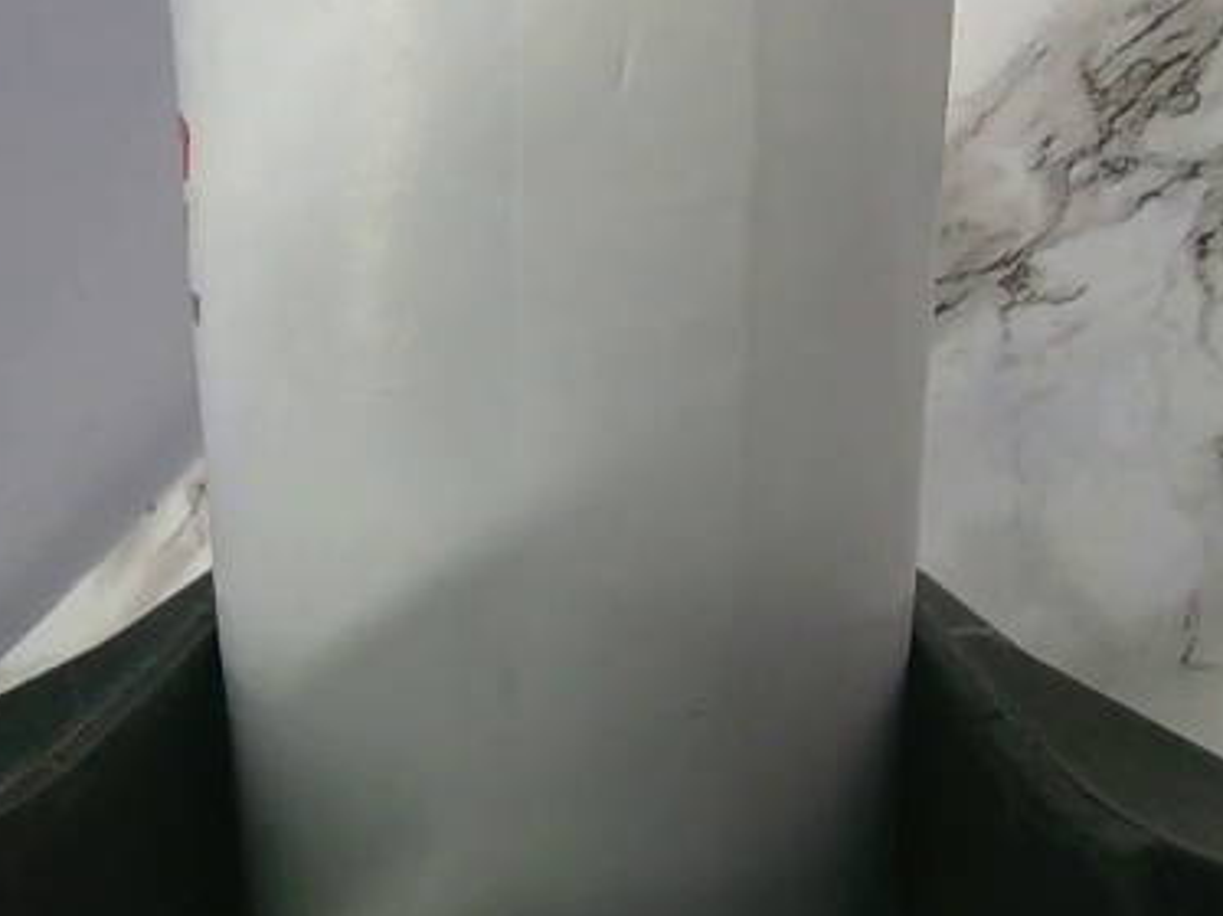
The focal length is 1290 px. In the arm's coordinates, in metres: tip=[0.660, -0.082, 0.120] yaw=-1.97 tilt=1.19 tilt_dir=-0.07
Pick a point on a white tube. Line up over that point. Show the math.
White tube: at (560, 276)
Where the gripper would land: (933, 607)
Gap right in the image: about 0.046 m (as if seen from straight overhead; perspective puts the point's pixel left of the landing spot)
Gap up in the image: about 0.015 m
Image right, in the arm's axes = (cos(yaw), sin(yaw)) = (cos(-1.97), sin(-1.97)) = (-0.389, -0.921)
Image up, in the arm's axes = (-sin(yaw), cos(yaw)) = (0.921, -0.389)
Move = gap right * image right + gap up * image up = 0.046 * (-0.389, -0.921) + 0.015 * (0.921, -0.389) = (-0.004, -0.048) m
New position = tip + move = (0.660, -0.082) + (-0.004, -0.048) = (0.656, -0.130) m
Length of the move = sqrt((-0.004)^2 + (-0.048)^2) = 0.048 m
Lined up before the move (within 0.02 m)? 0.048 >= 0.02, so no
